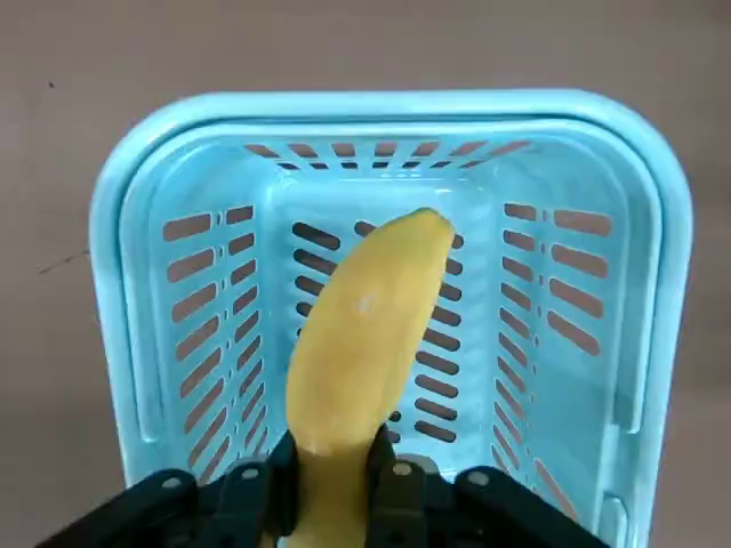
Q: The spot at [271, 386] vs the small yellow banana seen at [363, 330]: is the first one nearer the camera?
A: no
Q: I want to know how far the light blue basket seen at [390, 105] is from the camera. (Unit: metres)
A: 0.134 metres
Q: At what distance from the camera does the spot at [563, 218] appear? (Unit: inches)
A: 8.0 inches
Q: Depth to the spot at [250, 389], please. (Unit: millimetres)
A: 276 millimetres
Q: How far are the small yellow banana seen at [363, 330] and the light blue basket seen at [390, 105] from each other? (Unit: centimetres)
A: 6.8 centimetres
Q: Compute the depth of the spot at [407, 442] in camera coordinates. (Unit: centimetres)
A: 32.6 centimetres
